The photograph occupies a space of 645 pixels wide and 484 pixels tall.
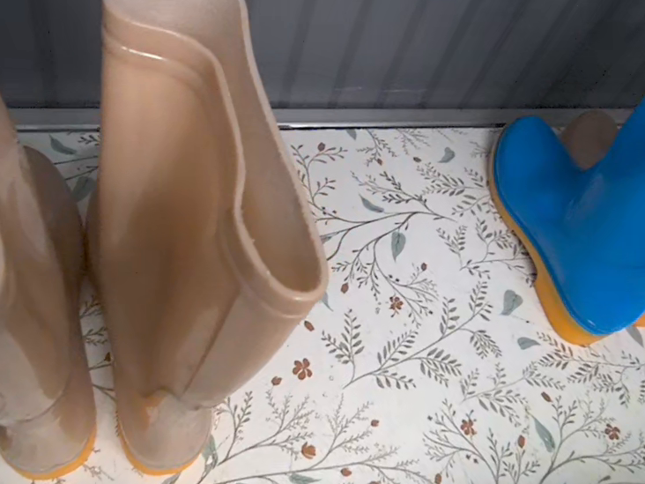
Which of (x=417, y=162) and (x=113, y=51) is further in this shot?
(x=417, y=162)

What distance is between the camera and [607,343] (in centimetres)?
56.2

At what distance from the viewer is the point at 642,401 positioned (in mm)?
539

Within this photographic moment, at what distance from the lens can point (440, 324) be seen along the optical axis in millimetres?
521

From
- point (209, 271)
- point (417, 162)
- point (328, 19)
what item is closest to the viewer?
point (209, 271)

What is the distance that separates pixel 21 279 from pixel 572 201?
1.556ft

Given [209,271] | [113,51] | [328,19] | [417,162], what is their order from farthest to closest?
[417,162] → [328,19] → [113,51] → [209,271]

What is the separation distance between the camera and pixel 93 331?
1.423ft

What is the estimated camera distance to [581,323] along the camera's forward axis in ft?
1.731

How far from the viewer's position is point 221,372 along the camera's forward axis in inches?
9.33

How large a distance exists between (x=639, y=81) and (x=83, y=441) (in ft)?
2.474

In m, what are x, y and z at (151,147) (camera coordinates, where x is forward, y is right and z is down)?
(0.261, -0.076, -0.038)

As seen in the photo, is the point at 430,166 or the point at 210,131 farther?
the point at 430,166

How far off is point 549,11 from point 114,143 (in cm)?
52.4

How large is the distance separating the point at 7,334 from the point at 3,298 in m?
0.022

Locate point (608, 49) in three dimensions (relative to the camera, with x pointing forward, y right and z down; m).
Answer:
(0.704, 0.333, -0.208)

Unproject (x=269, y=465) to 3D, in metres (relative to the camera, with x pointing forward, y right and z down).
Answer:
(0.417, -0.039, 0.150)

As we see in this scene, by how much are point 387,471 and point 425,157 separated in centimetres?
31.2

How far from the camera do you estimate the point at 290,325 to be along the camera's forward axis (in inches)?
7.80

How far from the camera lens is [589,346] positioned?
0.555 metres

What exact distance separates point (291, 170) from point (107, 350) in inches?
11.13

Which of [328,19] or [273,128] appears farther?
[328,19]

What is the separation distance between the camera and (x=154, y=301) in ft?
0.934
